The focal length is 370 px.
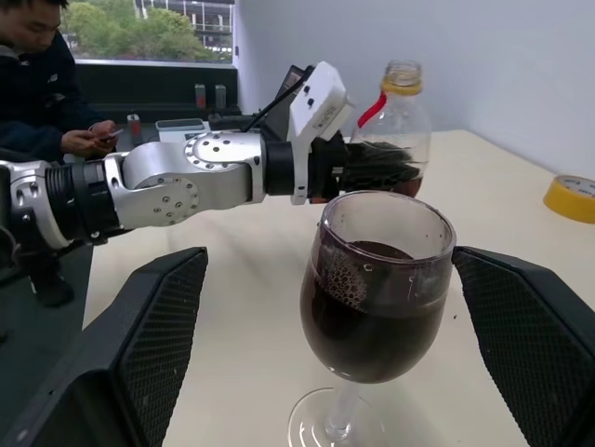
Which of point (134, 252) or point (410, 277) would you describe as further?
point (134, 252)

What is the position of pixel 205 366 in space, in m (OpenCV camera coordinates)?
(-0.067, 0.109, 0.282)

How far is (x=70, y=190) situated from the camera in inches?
10.40

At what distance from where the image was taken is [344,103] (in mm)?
266

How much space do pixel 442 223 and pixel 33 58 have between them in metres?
1.155

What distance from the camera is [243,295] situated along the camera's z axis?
0.348 metres

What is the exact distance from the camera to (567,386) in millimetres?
61

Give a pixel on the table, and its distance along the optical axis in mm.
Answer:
(251, 280), 367 mm

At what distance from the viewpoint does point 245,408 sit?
10.15 inches

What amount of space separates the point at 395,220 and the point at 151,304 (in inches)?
5.61

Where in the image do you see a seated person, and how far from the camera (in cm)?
(46, 88), 97.3 cm

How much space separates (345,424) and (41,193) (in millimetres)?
263

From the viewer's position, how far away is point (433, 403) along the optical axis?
0.271m

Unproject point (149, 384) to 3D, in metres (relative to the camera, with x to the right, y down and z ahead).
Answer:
(-0.026, 0.029, 0.066)

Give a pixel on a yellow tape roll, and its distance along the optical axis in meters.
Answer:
(572, 198), 0.525 meters

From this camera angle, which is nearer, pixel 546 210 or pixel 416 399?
pixel 416 399

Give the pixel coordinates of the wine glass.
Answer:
[376, 308]

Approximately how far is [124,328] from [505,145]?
87.3cm

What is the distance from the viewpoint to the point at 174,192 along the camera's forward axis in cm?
28.1

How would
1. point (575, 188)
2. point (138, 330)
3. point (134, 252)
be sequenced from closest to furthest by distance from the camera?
point (138, 330) → point (134, 252) → point (575, 188)

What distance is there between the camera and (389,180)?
33.1 centimetres
